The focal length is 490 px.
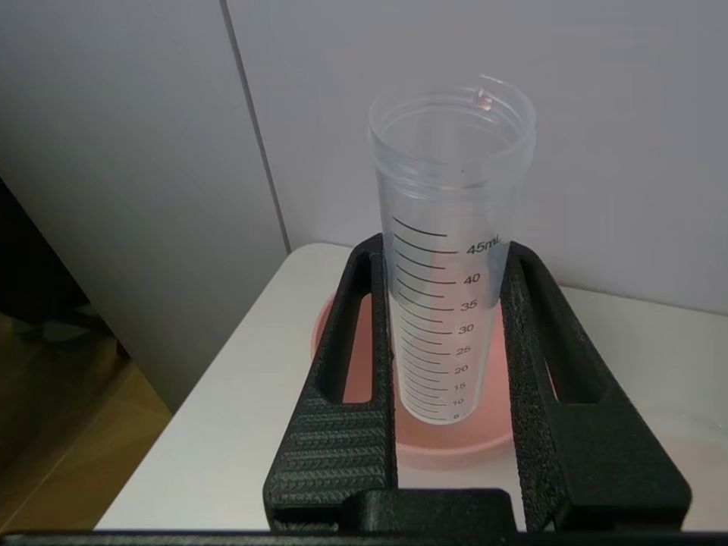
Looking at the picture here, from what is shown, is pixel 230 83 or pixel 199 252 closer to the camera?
pixel 230 83

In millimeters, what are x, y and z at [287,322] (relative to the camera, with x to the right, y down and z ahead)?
(-64, 42, 423)

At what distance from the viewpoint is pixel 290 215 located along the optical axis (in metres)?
0.46

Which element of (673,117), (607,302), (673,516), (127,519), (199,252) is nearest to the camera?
(673,516)

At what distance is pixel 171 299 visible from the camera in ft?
2.15

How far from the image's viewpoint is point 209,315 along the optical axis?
0.65 metres

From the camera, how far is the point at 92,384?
1336mm

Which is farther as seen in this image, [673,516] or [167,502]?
[167,502]

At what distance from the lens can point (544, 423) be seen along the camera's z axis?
75 mm

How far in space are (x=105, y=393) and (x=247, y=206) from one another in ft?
3.52

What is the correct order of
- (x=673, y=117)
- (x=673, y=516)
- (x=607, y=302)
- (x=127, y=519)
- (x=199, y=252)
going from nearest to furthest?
(x=673, y=516) < (x=673, y=117) < (x=127, y=519) < (x=607, y=302) < (x=199, y=252)

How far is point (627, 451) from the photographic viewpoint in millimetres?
67

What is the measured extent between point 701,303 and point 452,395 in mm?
342

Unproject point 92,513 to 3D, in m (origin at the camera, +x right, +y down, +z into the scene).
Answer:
(-0.581, 0.516, 1.095)

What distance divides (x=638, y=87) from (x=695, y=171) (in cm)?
7.2

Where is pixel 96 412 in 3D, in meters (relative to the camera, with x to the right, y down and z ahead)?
(-0.667, 0.348, 1.275)

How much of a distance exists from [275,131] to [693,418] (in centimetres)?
36.9

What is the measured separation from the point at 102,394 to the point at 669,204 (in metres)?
1.37

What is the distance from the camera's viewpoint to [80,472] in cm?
116.5

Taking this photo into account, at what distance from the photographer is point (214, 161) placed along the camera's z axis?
1.444 ft

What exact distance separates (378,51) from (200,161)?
8.10 inches

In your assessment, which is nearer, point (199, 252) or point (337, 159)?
point (337, 159)

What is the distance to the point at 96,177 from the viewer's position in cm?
51.4
